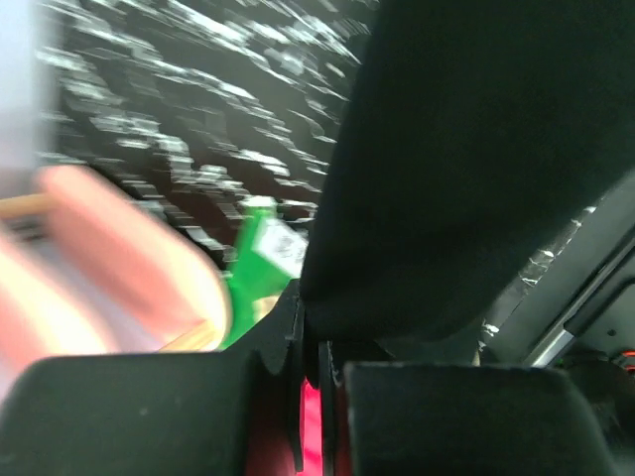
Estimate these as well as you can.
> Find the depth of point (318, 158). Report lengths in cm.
Somewhere near 40.8 cm.
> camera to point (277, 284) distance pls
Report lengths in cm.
Somewhere near 47.8 cm.
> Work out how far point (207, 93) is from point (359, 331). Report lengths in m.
Roughly 0.428 m in a straight line.
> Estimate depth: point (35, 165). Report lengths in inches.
Maybe 24.7 in.
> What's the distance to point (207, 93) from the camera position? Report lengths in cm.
Around 44.8 cm.
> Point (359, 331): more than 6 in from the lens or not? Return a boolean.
false
